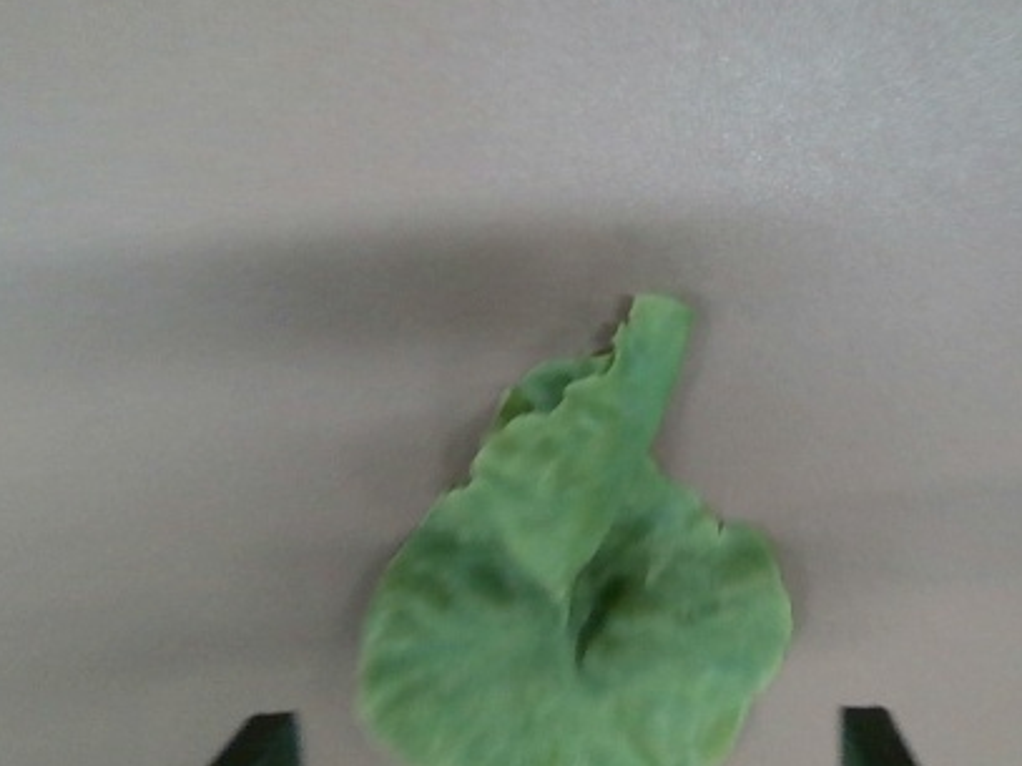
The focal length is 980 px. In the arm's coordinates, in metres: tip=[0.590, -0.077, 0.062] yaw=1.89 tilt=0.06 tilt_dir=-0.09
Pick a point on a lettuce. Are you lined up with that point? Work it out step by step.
Lettuce: pixel (576, 634)
Spot straight below the gripper: (593, 586)
Error right in the picture: about -0.005 m
Error up in the picture: about -0.011 m
Picture right, in the arm's axes = (cos(yaw), sin(yaw)) = (cos(1.89), sin(1.89)) = (-0.314, 0.949)
Picture up, in the arm's axes = (-sin(yaw), cos(yaw)) = (-0.949, -0.314)
Move = error right * picture right + error up * picture up = -0.005 * (-0.314, 0.949) + (-0.011) * (-0.949, -0.314) = (0.012, -0.001) m
Goal = tip + move = (0.590, -0.077) + (0.012, -0.001) = (0.602, -0.078) m
Distance to move = sqrt(0.012^2 + (-0.001)^2) = 0.012 m
Lined up (within 0.02 m)? 0.012 < 0.02, so yes
